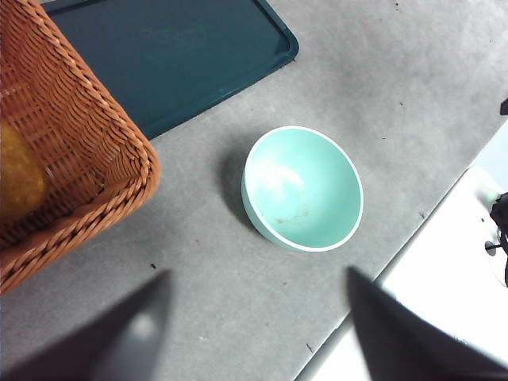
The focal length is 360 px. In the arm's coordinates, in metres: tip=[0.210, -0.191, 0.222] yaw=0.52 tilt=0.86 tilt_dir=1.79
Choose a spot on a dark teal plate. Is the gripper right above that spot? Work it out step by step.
Dark teal plate: pixel (170, 59)
Spot straight below the gripper: (181, 330)
Error right in the image ≈ -0.038 m
Error up in the image ≈ 0.263 m
Image right, in the arm's axes = (cos(yaw), sin(yaw)) = (cos(0.52), sin(0.52)) = (0.868, 0.497)
Image up, in the arm's axes = (-sin(yaw), cos(yaw)) = (-0.497, 0.868)
Move = error right * image right + error up * image up = -0.038 * (0.868, 0.497) + 0.263 * (-0.497, 0.868) = (-0.164, 0.209) m
Goal = tip + move = (0.210, -0.191) + (-0.164, 0.209) = (0.046, 0.018) m
Distance to move = sqrt((-0.164)^2 + 0.209^2) = 0.266 m
Lined up (within 0.02 m)? 0.266 >= 0.02, so no
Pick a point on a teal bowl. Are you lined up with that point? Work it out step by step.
Teal bowl: pixel (302, 194)
Spot straight below the gripper: (181, 330)
Error right in the image ≈ 0.115 m
Error up in the image ≈ 0.138 m
Image right, in the arm's axes = (cos(yaw), sin(yaw)) = (cos(0.52), sin(0.52)) = (0.868, 0.497)
Image up, in the arm's axes = (-sin(yaw), cos(yaw)) = (-0.497, 0.868)
Move = error right * image right + error up * image up = 0.115 * (0.868, 0.497) + 0.138 * (-0.497, 0.868) = (0.031, 0.177) m
Goal = tip + move = (0.210, -0.191) + (0.031, 0.177) = (0.241, -0.014) m
Distance to move = sqrt(0.031^2 + 0.177^2) = 0.180 m
Lined up (within 0.02 m)? 0.180 >= 0.02, so no
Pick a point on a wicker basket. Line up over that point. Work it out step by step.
Wicker basket: pixel (99, 162)
Spot straight below the gripper: (181, 330)
Error right in the image ≈ -0.082 m
Error up in the image ≈ 0.125 m
Image right, in the arm's axes = (cos(yaw), sin(yaw)) = (cos(0.52), sin(0.52)) = (0.868, 0.497)
Image up, in the arm's axes = (-sin(yaw), cos(yaw)) = (-0.497, 0.868)
Move = error right * image right + error up * image up = -0.082 * (0.868, 0.497) + 0.125 * (-0.497, 0.868) = (-0.133, 0.068) m
Goal = tip + move = (0.210, -0.191) + (-0.133, 0.068) = (0.077, -0.123) m
Distance to move = sqrt((-0.133)^2 + 0.068^2) = 0.149 m
Lined up before moving (within 0.02 m)? 0.149 >= 0.02, so no
